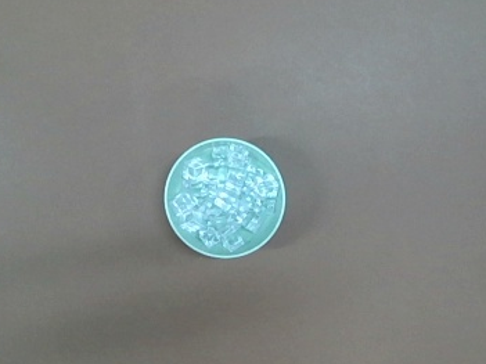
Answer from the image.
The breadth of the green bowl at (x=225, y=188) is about 13.3 cm.
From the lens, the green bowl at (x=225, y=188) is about 61.4 cm away.
